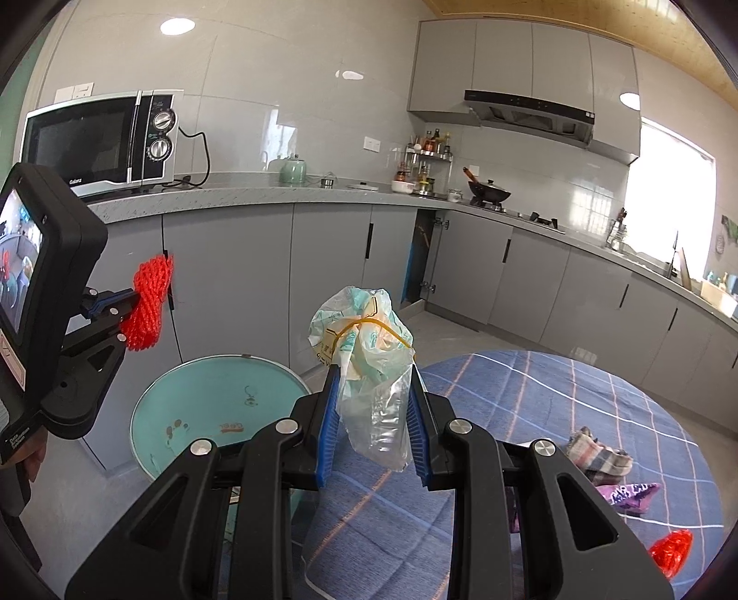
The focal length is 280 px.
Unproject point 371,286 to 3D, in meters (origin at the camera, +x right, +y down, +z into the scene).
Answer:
(0.012, -0.078, 1.333)

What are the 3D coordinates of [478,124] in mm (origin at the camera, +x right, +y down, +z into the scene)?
(892, -1467, 1884)

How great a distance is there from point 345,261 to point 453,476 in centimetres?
106.2

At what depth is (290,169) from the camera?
1.272 m

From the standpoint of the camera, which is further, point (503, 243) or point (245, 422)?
point (503, 243)

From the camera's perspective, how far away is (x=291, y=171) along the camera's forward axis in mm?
1275

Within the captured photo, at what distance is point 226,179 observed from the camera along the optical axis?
1.116 m

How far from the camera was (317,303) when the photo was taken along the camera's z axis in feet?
3.462

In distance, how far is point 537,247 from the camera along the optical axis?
148.1 centimetres

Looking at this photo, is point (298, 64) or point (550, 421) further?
point (298, 64)

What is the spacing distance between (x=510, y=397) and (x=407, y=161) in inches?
87.11

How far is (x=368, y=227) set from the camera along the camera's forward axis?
44.98 inches

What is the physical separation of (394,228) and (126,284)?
1.109m

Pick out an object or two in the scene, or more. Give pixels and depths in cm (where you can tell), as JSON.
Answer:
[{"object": "cloth scrap", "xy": [597, 455]}, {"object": "red wrapper", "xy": [671, 556]}, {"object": "crumpled plastic bag", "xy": [369, 351]}, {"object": "blue plaid cloth", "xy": [576, 416], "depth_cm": 29.9}, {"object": "bin", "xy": [202, 402], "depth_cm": 34.8}, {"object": "net", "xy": [149, 303]}]

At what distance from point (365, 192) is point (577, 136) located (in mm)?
1812

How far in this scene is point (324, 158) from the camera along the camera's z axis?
59.96 inches

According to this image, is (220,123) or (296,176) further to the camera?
(296,176)

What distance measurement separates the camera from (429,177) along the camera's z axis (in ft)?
7.480
